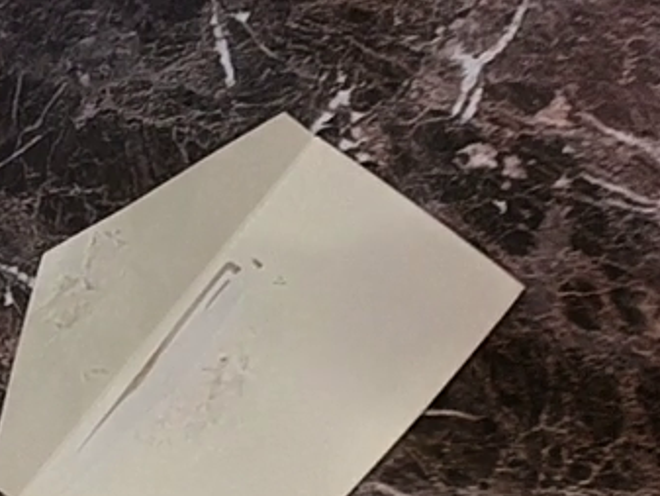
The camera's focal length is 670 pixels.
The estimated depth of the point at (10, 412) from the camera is 291 millimetres.
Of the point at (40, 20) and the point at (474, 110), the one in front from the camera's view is the point at (474, 110).
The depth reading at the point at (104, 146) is 327 millimetres.
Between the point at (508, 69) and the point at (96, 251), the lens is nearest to the point at (508, 69).
